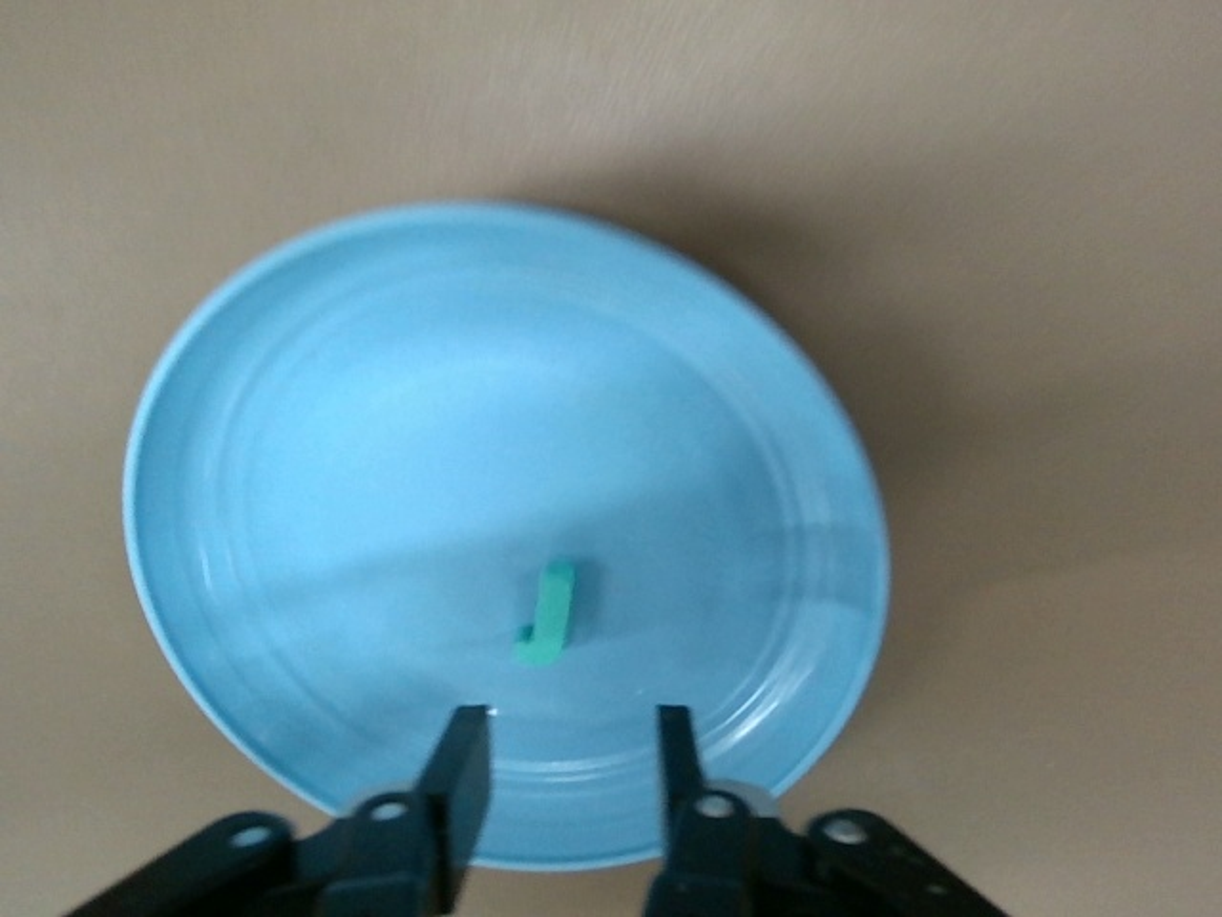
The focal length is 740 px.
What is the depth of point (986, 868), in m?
0.247
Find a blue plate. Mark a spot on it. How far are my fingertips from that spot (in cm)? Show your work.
Where the fingertips would meet: at (570, 746), depth: about 16.4 cm
Blue plate: at (434, 402), depth: about 19.0 cm
Forward = object depth - fingertip depth = 19.0 - 16.4 = 2.6 cm
Right of the fingertips: about -3.7 cm
Down from the fingertips: about -7.9 cm
Distance = sqrt(forward^2 + right^2 + down^2) = sqrt(2.6^2 + (-3.7)^2 + (-7.9)^2) = 9.1 cm
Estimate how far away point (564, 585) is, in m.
0.204
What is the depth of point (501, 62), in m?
0.164
